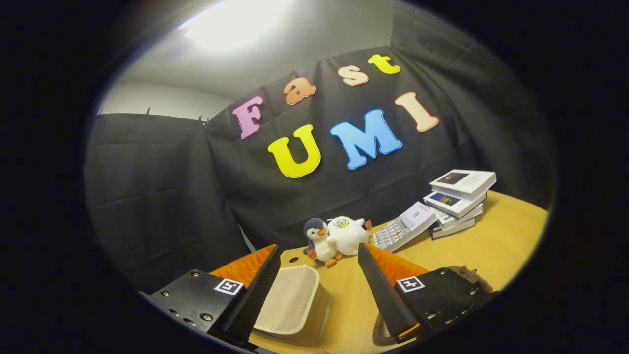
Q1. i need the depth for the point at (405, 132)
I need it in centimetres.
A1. 77.7 centimetres

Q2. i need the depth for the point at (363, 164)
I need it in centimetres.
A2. 87.1 centimetres

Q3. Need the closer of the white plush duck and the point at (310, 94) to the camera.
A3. the white plush duck

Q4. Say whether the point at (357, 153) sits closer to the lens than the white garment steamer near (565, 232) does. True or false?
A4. not in the image

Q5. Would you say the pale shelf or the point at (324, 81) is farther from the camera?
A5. not in the image

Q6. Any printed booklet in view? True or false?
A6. true

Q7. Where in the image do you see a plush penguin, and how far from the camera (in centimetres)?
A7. (317, 241), 60.0 centimetres

